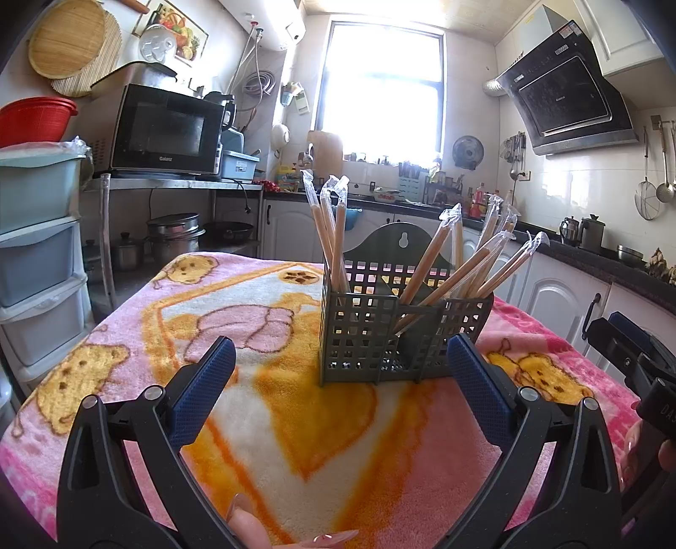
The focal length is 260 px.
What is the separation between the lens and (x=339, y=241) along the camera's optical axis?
198mm

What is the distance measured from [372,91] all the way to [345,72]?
327 mm

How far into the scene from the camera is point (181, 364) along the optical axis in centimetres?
23.3

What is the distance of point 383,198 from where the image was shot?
1.845 metres

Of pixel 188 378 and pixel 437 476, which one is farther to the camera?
pixel 437 476

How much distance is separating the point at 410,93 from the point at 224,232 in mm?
1987

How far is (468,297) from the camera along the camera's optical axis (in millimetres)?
242

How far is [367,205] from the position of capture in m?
1.539

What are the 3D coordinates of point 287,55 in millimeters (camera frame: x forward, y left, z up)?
(1552, 400, 1738)

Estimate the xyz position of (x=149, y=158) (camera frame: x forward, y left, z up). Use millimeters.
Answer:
(561, 544, 321)

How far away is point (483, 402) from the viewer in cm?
7.2

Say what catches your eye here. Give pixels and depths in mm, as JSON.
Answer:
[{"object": "microwave", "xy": [165, 131], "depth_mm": 578}, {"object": "pink cartoon-bear blanket", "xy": [262, 406], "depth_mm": 206}, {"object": "dark grey perforated utensil holder", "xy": [402, 334], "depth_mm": 255}]

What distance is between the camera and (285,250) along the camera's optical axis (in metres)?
1.667

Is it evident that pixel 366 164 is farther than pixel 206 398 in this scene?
Yes

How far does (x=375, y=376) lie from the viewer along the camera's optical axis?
0.258 meters

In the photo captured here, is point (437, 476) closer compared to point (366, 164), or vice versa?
point (437, 476)

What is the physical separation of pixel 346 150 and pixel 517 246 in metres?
1.665

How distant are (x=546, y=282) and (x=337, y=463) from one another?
841 mm
